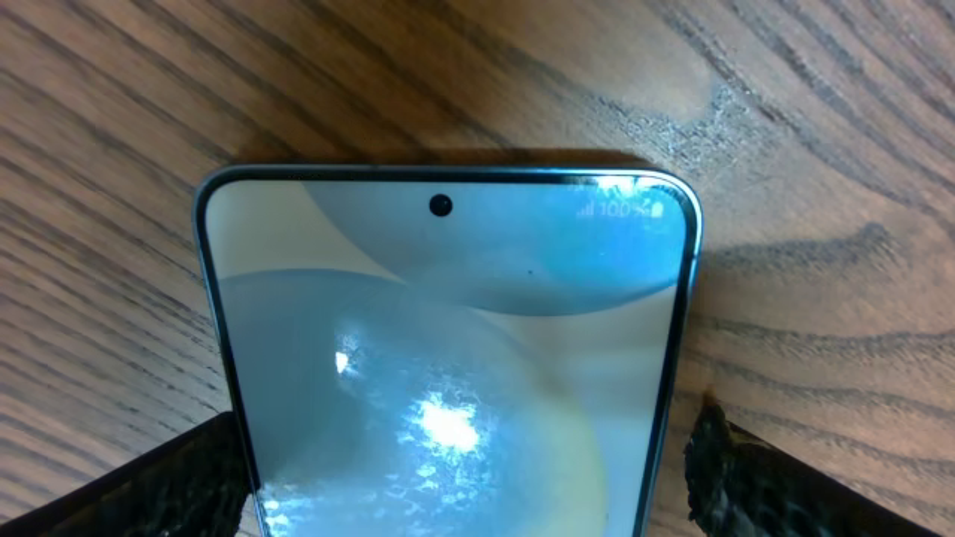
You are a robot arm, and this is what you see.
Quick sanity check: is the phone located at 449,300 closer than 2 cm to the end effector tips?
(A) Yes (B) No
B

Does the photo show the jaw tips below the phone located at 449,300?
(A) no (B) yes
B

